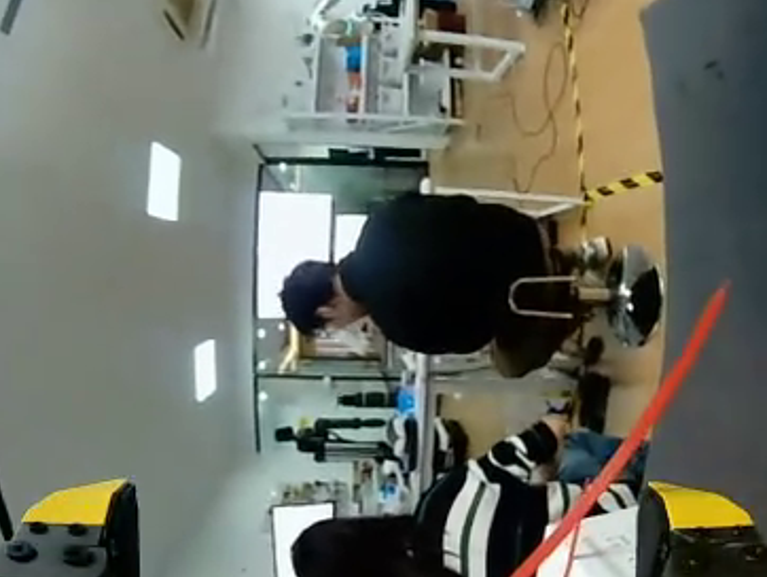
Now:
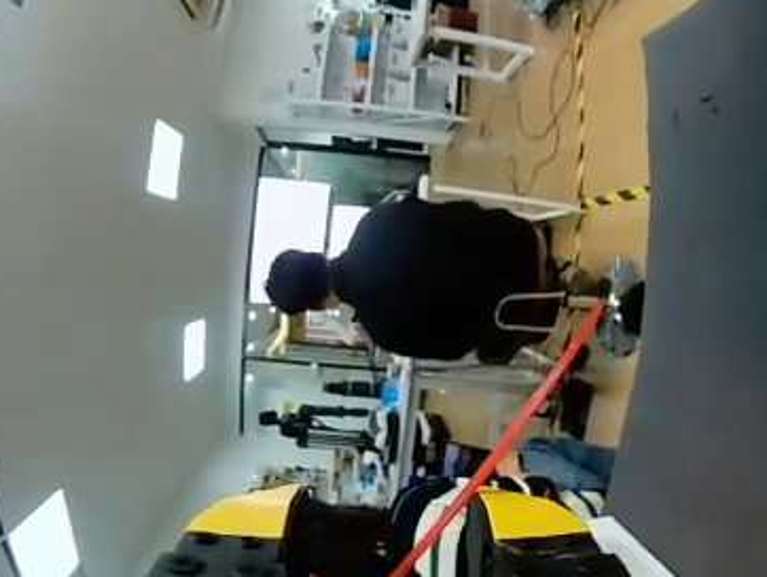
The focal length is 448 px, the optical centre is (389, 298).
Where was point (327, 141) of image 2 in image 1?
[324, 153]
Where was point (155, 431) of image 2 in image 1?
[171, 454]
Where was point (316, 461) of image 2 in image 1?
[335, 474]
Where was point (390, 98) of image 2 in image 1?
[385, 106]
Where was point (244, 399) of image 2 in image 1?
[259, 417]
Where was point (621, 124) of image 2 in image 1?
[618, 112]
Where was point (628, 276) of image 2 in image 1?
[637, 265]
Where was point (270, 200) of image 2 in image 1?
[271, 216]
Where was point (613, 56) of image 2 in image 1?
[604, 44]
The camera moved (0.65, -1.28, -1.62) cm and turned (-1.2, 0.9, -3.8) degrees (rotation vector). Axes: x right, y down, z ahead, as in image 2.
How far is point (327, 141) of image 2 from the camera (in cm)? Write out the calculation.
Same point in image 1: (324, 153)
Lens distortion: too large to triangulate
Depth ≈ 550.7 cm
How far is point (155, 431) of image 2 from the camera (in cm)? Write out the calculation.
Same point in image 1: (171, 454)
Lens distortion: too large to triangulate
Depth ≈ 349.7 cm
